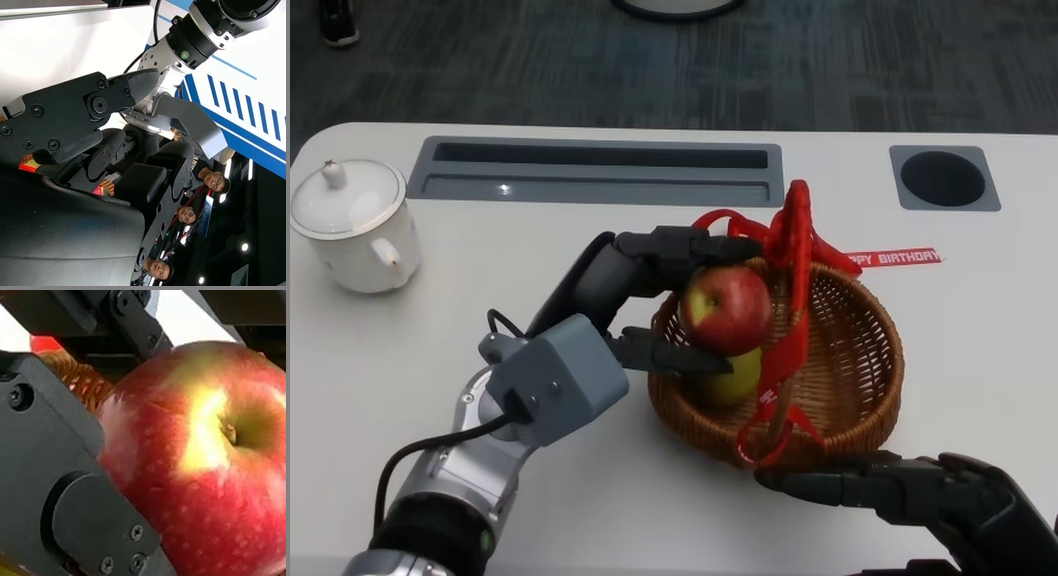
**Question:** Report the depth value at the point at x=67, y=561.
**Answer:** Close to 109 millimeters.

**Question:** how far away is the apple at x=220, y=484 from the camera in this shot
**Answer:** Close to 135 millimeters.

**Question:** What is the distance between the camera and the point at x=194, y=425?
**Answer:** 138 millimeters or so.

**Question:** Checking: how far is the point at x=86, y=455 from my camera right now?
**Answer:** 108 millimeters, roughly.

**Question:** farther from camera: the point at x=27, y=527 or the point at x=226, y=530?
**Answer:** The point at x=226, y=530, I'd say.

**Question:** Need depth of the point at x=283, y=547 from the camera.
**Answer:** Roughly 142 millimeters from the viewpoint.

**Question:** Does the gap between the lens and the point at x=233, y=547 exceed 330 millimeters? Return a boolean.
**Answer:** False

